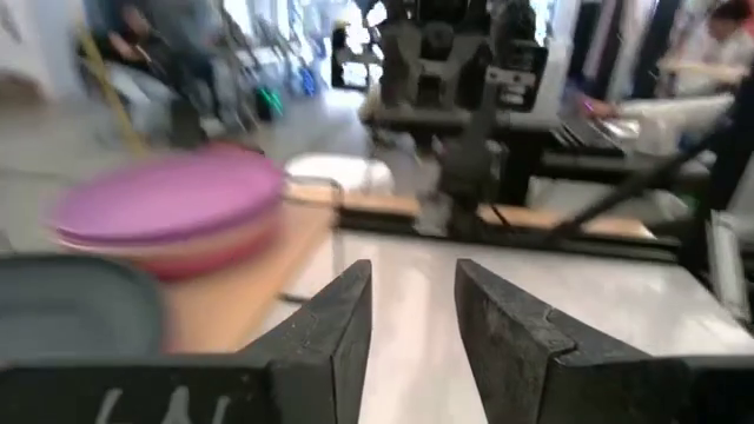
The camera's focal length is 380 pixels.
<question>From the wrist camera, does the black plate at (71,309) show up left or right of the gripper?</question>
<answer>Left</answer>
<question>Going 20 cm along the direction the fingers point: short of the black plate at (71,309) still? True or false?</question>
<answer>False</answer>
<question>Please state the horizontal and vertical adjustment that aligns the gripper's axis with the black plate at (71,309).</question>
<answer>23.1 cm left, then 10.0 cm down</answer>
